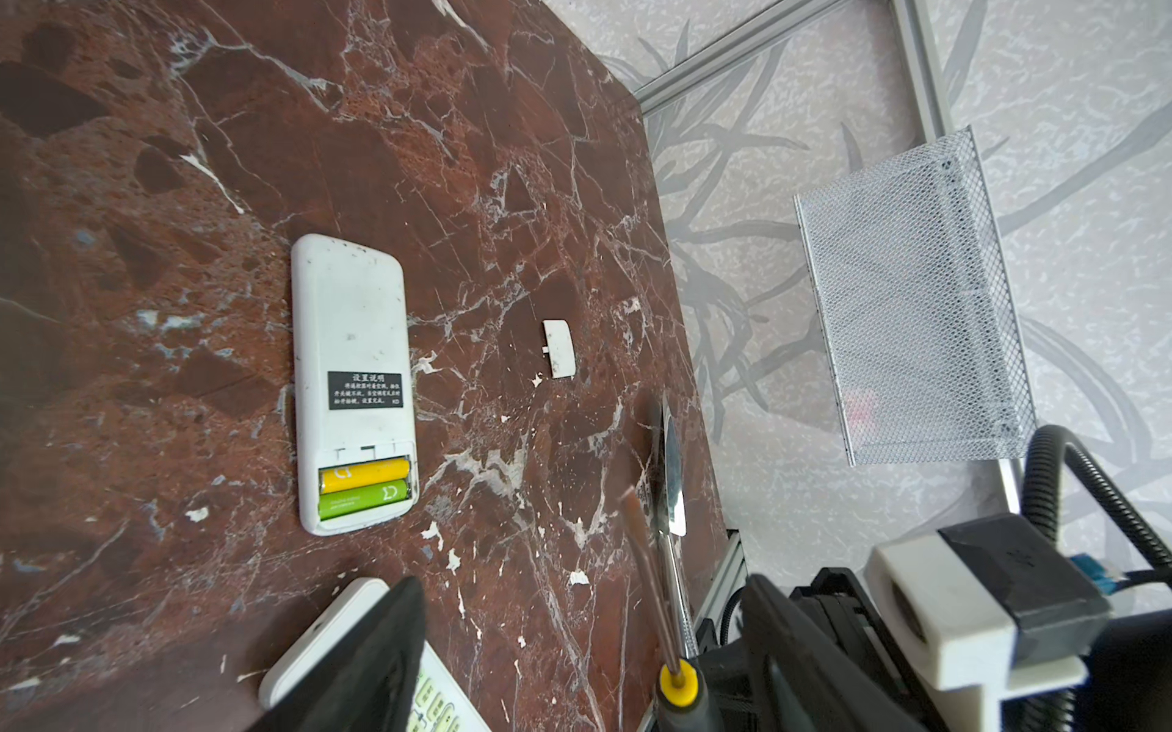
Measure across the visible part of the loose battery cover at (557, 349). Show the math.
Physical span ~ 5.1 cm
Edge pixels: (552, 319), (563, 378)
Span in pixels = sqrt((563 - 552)**2 + (378 - 319)**2) = 60 px
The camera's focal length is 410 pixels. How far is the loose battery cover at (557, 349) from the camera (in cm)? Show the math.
Depth = focal length * physical span / span in pixels = 410 * 5.1 / 60 = 34.9 cm
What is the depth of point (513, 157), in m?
0.368
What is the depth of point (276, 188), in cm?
20.3
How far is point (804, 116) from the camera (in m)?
0.616
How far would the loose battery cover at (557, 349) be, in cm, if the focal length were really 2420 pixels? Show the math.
Depth = focal length * physical span / span in pixels = 2420 * 5.1 / 60 = 205.7 cm
